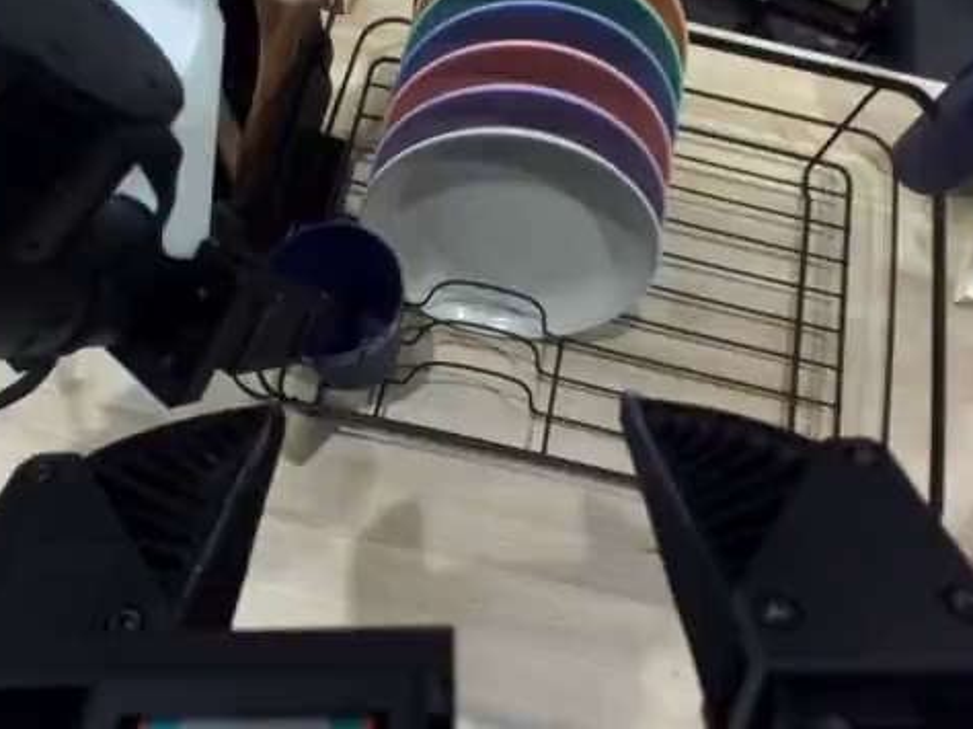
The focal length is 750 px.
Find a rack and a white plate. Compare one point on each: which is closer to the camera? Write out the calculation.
Rack: pixel (746, 339), depth ≈ 53.2 cm
White plate: pixel (499, 206), depth ≈ 43.6 cm
Comparison: 43.6 < 53.2
Answer: white plate
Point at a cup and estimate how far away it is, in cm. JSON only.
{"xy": [331, 257], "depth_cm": 40.6}
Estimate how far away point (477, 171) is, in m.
0.417
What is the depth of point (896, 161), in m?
0.580
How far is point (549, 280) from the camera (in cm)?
47.6
